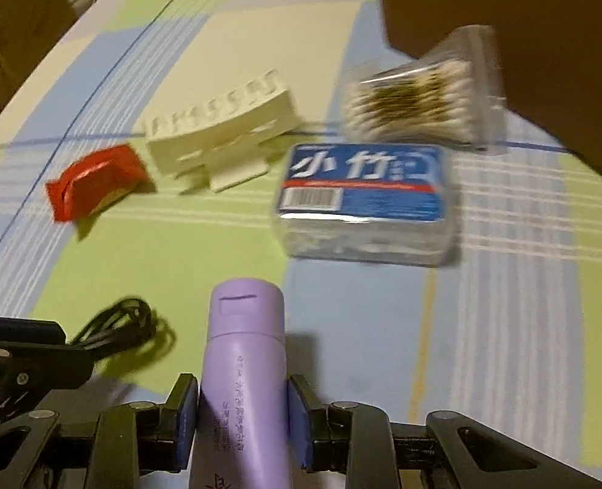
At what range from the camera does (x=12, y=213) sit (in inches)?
11.87

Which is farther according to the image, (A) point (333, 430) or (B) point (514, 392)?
(B) point (514, 392)

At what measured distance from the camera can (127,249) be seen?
0.837ft

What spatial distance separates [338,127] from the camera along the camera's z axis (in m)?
0.279

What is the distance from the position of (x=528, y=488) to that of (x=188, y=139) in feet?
0.753

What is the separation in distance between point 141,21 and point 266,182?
0.307 meters

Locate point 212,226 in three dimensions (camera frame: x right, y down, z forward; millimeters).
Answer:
(-50, -10, 253)

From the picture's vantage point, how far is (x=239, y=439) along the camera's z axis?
0.383ft

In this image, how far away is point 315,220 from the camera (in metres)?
0.208

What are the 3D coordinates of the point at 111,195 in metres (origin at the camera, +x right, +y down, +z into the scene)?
(-0.121, -0.033, 0.275)

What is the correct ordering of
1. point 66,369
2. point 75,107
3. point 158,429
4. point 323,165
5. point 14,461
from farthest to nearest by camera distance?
point 75,107
point 323,165
point 66,369
point 158,429
point 14,461

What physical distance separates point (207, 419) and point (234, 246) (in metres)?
0.129

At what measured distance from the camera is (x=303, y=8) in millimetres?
377

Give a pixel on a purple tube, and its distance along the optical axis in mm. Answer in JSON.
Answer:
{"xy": [245, 384], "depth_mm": 127}

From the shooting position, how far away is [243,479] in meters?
0.109

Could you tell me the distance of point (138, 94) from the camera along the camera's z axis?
0.350 meters

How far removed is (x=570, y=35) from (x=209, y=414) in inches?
9.19
